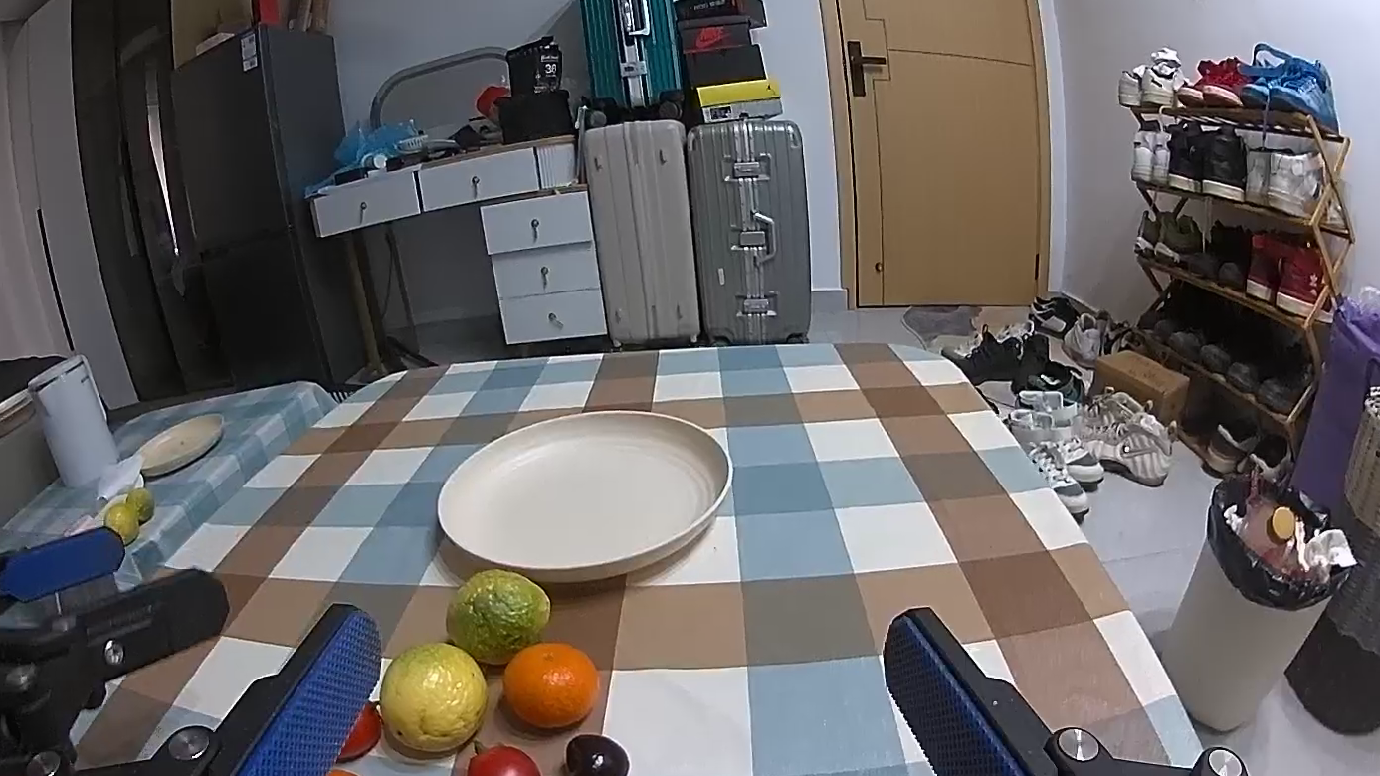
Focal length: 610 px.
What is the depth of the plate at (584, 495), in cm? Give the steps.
Real size ≈ 20.5 cm
Edges: (442, 528), (729, 466)
Apparent size = √((729 − 442)² + (528 − 466)²) = 294 px
Depth = focal length × real size ÷ apparent size = 610 × 20.5 ÷ 294 = 42.5 cm
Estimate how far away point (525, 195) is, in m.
2.00
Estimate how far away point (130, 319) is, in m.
2.36
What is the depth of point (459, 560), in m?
0.39
